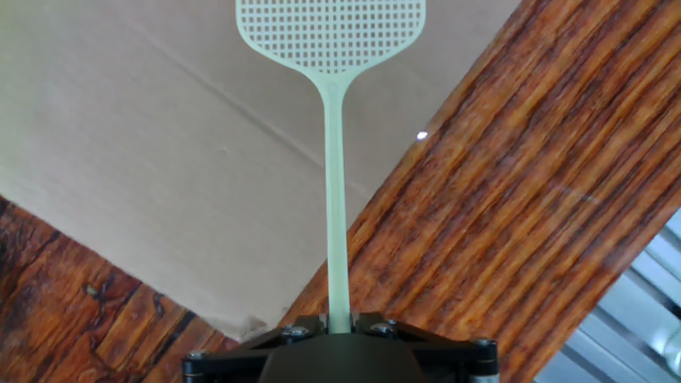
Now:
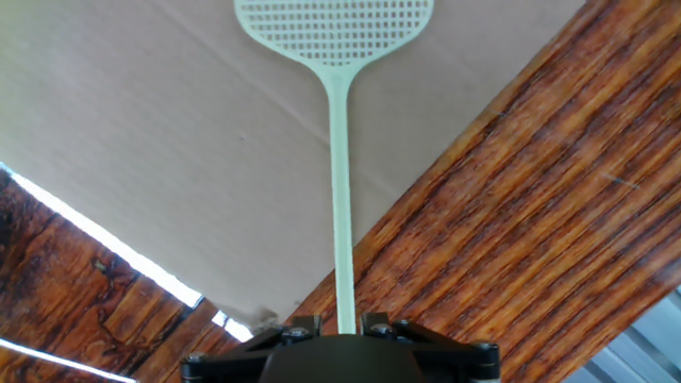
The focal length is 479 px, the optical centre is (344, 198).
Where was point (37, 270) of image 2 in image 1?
[29, 300]
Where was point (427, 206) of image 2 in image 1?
[397, 205]
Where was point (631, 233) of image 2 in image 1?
[583, 215]
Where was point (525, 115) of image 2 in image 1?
[473, 114]
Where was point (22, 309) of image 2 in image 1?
[14, 341]
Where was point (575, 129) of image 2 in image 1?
[519, 123]
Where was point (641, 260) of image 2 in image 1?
[595, 240]
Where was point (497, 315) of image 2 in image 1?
[473, 306]
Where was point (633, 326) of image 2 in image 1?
[599, 305]
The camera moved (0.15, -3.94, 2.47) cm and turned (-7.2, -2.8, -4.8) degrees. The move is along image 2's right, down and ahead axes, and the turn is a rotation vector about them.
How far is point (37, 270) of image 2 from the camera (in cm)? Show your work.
Match in image 1: (29, 300)
Lens distortion: small
With the camera's turn undone = (29, 300) rotated by (7.2, 2.8, 4.8) degrees = (61, 212)
Shift in y = 212 - 270 = -58 px
Pixels from centre = 212 - 198 = 14 px
Depth = (focal length * move down - pixels from centre * move ahead) / shift = (479 * (-3.94) - 14 * 2.47) / (-58) = (-1887.26 - 34.58) / (-58) = -1921.84 / (-58) = 33.1 cm
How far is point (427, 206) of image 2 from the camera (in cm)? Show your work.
Match in image 1: (397, 205)
Lens distortion: small
With the camera's turn undone = (397, 205) rotated by (7.2, 2.8, 4.8) degrees = (423, 150)
Shift in y = 150 - 206 = -56 px
Pixels from centre = 150 - 198 = -48 px
Depth = (focal length * move down - pixels from centre * move ahead) / shift = (479 * (-3.94) - (-48) * 2.47) / (-56) = (-1887.26 - (-118.56)) / (-56) = -1768.7 / (-56) = 31.6 cm
